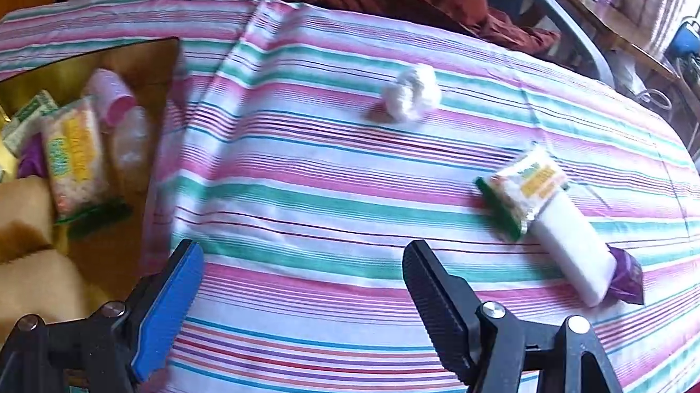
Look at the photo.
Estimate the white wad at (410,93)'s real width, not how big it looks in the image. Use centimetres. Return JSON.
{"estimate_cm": 4.1}
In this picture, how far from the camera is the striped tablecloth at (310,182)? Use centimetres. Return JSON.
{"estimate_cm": 23.6}
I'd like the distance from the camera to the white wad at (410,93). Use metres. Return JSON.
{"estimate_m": 0.263}
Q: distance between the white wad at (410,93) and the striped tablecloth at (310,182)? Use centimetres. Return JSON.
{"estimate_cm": 11.7}
